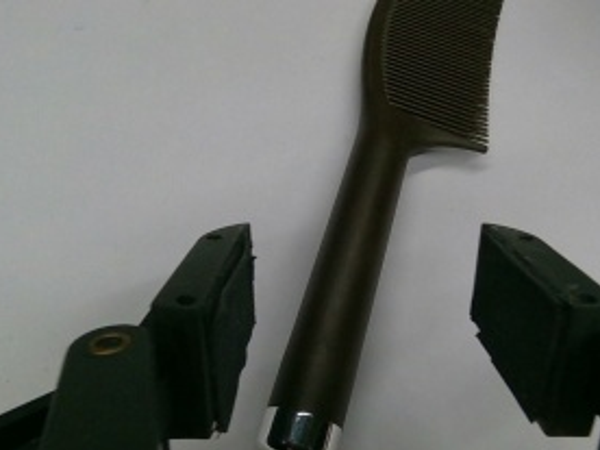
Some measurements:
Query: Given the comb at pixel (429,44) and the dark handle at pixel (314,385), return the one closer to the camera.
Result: It looks like the dark handle is nearer.
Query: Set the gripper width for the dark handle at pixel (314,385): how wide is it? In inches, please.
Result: Somewhere near 0.7 inches.
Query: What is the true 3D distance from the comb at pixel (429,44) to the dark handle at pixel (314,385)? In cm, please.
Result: Around 14.4 centimeters.
